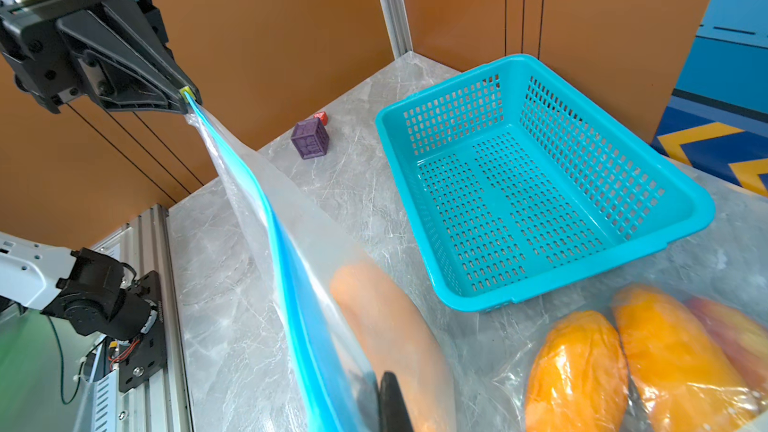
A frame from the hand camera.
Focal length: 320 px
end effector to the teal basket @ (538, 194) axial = 36.0 cm
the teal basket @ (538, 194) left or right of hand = right
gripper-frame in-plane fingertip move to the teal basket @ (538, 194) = right 22.7 cm, down 10.1 cm
